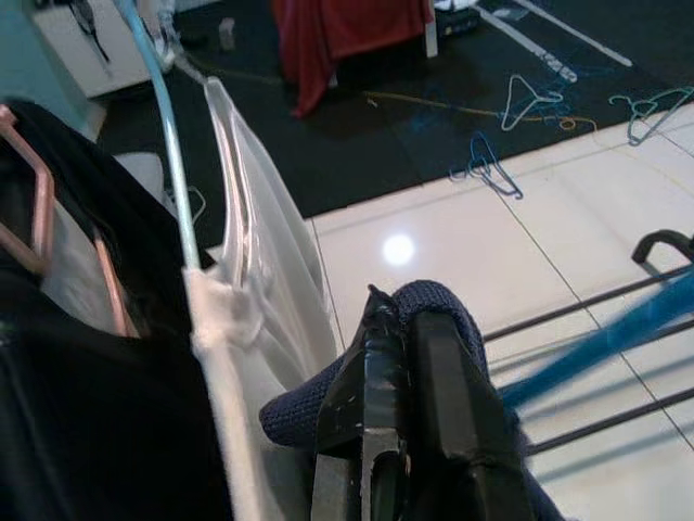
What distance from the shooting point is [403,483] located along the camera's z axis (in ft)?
0.190

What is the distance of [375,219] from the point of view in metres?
1.197

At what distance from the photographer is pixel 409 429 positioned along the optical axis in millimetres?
62

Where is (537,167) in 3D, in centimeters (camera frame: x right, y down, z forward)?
(51.6, -26.0, 121.7)

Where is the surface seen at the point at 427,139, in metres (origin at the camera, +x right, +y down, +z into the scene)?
(0.238, -0.377, 1.358)

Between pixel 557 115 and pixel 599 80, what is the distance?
0.739 ft

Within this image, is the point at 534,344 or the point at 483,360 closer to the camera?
the point at 483,360

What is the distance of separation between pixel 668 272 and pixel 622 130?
527 mm

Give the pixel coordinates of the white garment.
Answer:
(256, 293)

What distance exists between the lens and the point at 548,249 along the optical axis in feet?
3.425

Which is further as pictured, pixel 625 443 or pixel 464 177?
pixel 464 177

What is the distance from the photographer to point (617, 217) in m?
1.067

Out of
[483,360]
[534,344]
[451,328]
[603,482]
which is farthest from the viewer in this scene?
[534,344]

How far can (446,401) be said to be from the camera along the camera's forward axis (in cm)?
6.3

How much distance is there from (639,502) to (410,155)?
97.7cm

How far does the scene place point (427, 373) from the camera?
0.068 m

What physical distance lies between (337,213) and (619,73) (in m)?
1.026

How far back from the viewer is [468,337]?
3.65 inches
